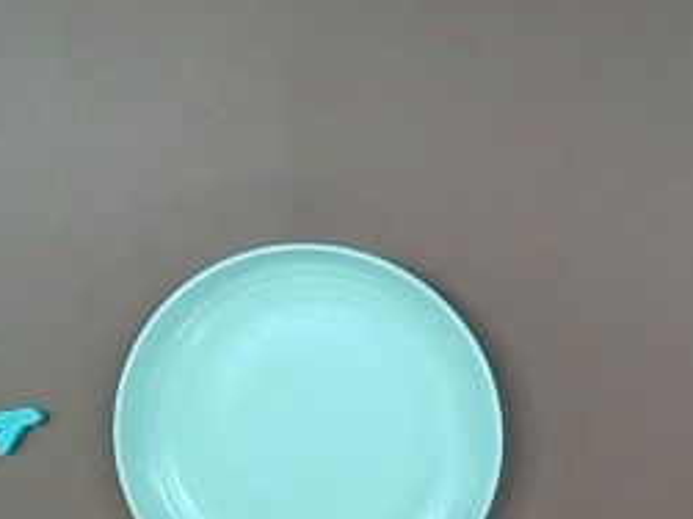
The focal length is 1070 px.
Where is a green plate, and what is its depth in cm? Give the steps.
Position in the image: (307, 437)
Endpoints: (114, 436), (506, 436)
Apparent size = 506 - 114 = 392 px
Actual size ≈ 20.1 cm
Distance = focal length × actual size / apparent size = 1070 × 20.1 / 392 = 54.9 cm
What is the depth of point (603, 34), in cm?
53.7
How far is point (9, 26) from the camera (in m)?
0.54
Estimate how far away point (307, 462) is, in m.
0.57
